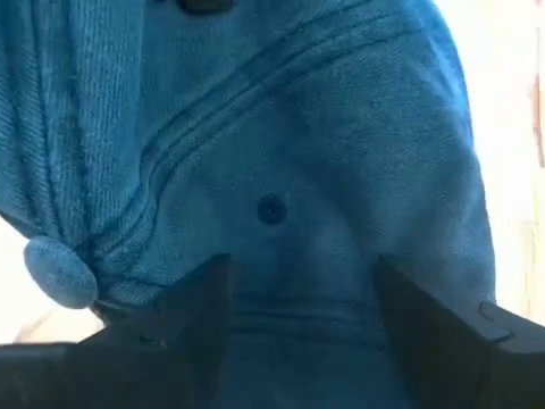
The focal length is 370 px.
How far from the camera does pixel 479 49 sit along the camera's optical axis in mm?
342

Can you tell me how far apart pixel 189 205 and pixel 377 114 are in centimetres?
5.9

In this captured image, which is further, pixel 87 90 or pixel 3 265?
pixel 3 265

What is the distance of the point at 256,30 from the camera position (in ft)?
0.319

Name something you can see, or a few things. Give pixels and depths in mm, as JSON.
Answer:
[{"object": "top button", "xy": [61, 273], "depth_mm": 99}, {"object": "eyelet", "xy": [270, 210], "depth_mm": 110}]

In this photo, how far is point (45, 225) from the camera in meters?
0.097

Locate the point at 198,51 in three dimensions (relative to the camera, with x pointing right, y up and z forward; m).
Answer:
(-0.020, 0.041, 0.099)

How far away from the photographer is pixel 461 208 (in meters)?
0.101

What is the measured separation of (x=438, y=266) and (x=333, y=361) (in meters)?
0.043

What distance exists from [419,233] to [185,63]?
8.0 cm

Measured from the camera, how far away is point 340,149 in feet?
0.335

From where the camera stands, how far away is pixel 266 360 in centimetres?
11.4

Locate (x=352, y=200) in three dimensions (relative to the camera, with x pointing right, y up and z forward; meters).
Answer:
(0.023, 0.001, 0.106)

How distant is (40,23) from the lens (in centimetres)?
8.5

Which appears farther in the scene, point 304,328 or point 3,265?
point 3,265

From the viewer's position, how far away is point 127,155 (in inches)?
3.87

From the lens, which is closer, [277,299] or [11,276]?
[277,299]
